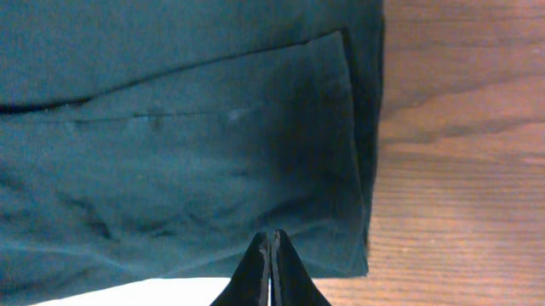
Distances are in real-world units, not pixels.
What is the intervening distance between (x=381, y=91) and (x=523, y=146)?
0.086 metres

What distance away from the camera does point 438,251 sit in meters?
0.158

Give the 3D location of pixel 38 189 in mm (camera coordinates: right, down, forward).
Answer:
(-134, 22, 158)

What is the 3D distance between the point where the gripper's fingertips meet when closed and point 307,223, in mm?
67

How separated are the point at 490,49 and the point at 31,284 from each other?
29.5 cm

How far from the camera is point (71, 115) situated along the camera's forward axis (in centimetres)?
15.5

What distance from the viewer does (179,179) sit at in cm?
15.8

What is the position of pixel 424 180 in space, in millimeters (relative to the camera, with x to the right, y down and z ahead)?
(87, 16, 155)

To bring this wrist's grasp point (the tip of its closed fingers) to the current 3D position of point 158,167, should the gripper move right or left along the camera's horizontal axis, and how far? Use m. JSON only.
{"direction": "left", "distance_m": 0.063}

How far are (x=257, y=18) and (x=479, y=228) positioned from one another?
173mm

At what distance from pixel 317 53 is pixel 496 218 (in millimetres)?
138

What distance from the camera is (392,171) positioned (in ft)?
0.510

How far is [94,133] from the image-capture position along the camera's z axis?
0.156m

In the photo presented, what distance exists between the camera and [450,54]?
15.1cm

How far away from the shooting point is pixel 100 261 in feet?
0.524

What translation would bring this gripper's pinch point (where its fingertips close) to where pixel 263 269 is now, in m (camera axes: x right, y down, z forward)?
(-0.001, -0.006, -0.027)

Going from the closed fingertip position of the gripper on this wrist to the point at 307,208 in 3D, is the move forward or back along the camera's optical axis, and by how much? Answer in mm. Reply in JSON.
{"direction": "forward", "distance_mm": 62}

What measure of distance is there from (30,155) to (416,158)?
220 millimetres

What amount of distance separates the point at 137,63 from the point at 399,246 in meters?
0.182

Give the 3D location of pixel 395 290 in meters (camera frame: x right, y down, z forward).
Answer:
(0.073, 0.081, 0.160)

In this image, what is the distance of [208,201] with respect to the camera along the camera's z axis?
0.519 feet

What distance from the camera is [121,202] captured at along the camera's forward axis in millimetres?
158
